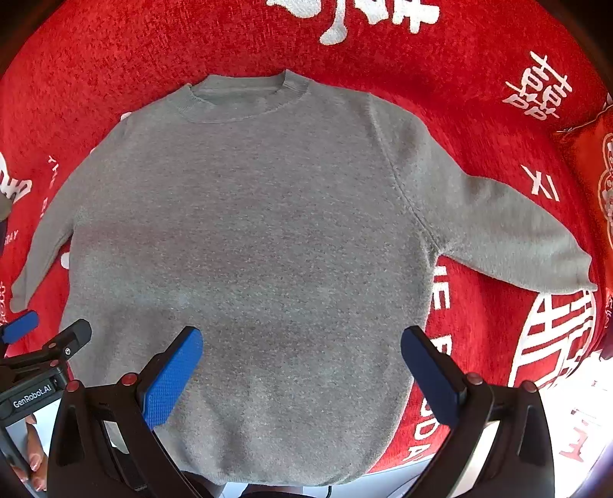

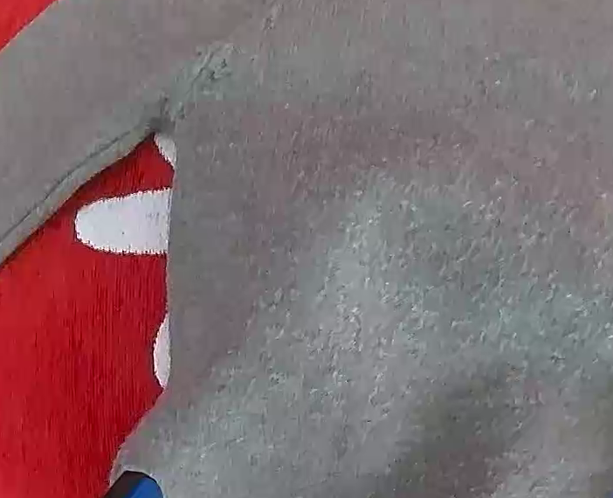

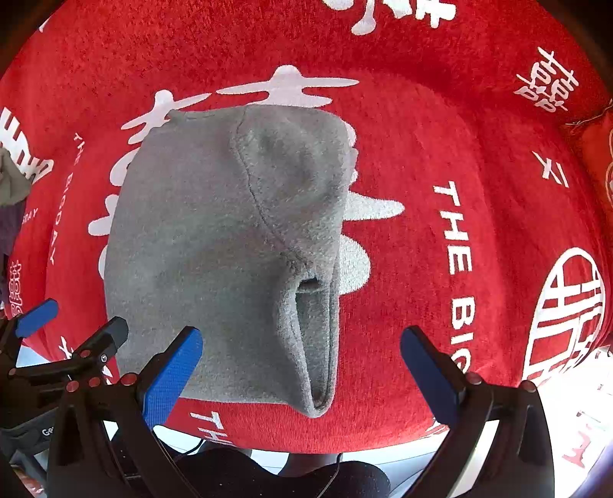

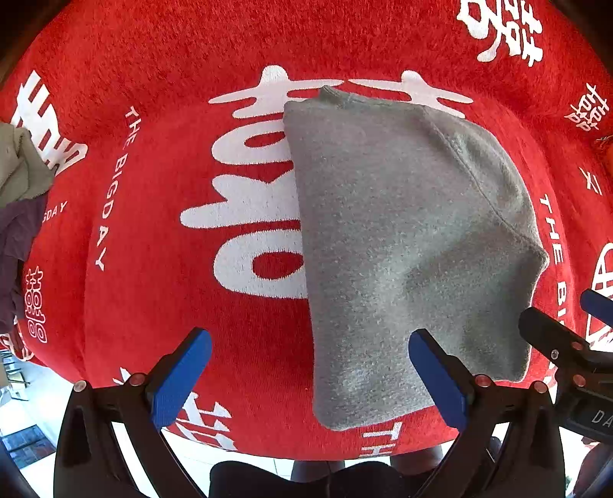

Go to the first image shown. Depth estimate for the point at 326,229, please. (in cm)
18.4 centimetres
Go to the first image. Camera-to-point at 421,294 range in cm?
17.5 centimetres
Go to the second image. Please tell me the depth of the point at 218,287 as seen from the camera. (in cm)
16.6 centimetres
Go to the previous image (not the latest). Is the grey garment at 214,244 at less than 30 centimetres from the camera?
Yes
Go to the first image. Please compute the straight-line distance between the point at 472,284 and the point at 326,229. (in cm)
15.7 centimetres
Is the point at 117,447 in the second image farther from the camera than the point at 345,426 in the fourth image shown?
Yes
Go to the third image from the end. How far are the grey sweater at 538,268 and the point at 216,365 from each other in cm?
9.9 centimetres
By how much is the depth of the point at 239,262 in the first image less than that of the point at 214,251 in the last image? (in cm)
4.0 centimetres
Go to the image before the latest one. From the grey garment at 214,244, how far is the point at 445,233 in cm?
20.5 centimetres
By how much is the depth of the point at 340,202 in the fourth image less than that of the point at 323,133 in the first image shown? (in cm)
3.5 centimetres
